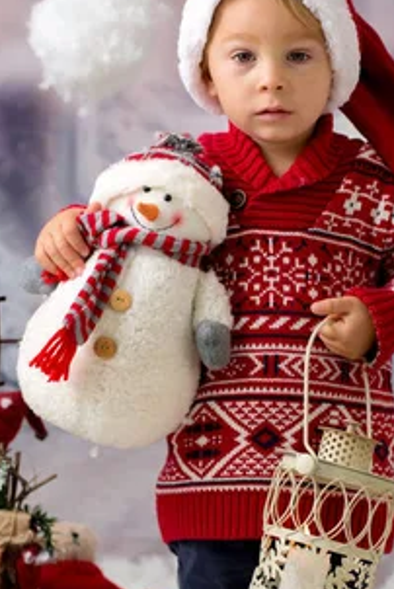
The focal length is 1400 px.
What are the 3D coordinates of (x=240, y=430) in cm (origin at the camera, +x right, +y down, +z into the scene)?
(4, 13, 137)

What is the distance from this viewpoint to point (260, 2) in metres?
1.37

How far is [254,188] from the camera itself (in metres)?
1.42

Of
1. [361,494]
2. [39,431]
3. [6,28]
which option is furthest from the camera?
[6,28]

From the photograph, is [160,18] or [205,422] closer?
[205,422]

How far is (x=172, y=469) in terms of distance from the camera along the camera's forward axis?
1.41 metres

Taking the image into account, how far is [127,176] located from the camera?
1.39 m

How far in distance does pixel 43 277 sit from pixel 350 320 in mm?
316

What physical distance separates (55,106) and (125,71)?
13cm

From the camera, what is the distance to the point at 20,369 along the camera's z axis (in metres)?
1.40

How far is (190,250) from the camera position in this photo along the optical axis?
4.43 ft

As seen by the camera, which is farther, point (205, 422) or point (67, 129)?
point (67, 129)

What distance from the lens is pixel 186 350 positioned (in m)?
1.36

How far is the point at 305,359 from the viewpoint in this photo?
4.43 ft

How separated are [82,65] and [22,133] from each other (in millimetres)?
155

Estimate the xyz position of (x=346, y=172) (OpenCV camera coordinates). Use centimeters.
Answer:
(15, -12, 143)

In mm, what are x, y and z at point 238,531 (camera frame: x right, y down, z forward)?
(41, 230, 1355)

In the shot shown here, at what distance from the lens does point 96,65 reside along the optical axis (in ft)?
7.32

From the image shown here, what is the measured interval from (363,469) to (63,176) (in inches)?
44.4

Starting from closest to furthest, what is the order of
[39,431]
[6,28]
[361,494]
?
[361,494] < [39,431] < [6,28]

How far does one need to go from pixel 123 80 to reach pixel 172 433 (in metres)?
0.98

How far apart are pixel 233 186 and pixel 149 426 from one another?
263mm

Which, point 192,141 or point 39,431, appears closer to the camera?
point 192,141
